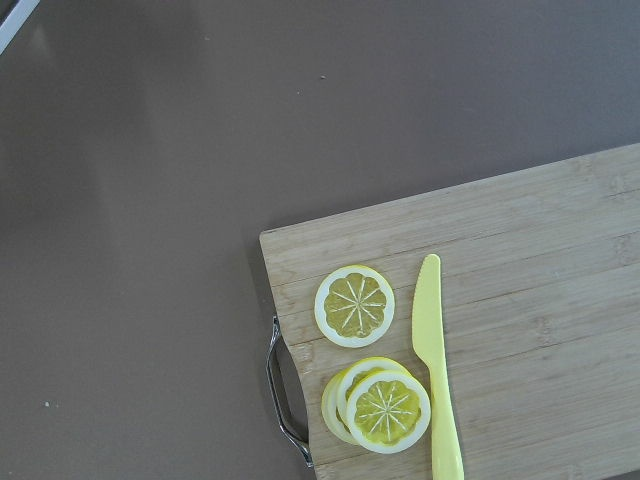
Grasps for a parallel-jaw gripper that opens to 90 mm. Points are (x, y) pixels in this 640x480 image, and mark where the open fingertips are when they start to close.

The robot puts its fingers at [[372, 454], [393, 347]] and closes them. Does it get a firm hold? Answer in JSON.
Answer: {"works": true}

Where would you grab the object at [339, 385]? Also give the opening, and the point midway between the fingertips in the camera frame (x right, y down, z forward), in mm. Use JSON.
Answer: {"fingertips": [[364, 460], [394, 343]], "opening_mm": 86, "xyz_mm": [42, 114, 333]}

